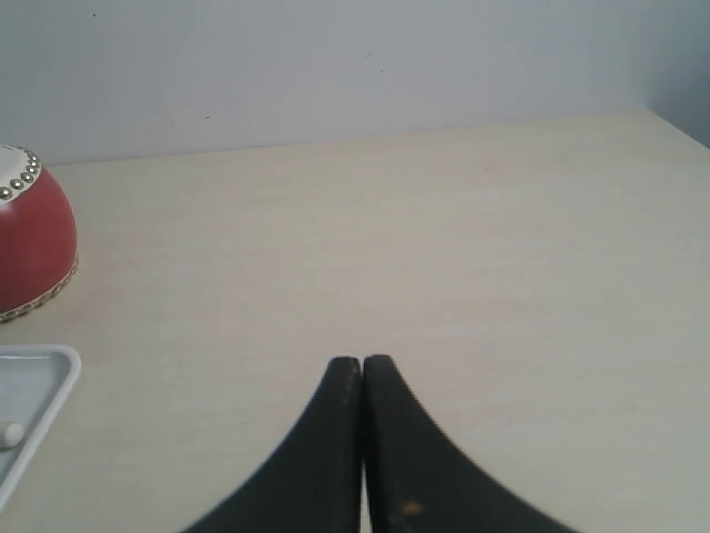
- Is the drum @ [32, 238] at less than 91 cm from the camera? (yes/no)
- Yes
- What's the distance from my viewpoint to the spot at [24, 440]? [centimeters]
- 33.2 cm
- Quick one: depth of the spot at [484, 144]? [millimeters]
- 659 mm
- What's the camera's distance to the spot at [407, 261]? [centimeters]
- 46.7 cm
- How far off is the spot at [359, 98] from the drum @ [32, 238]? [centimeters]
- 39.7 cm
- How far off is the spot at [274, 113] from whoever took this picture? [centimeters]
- 67.5 cm
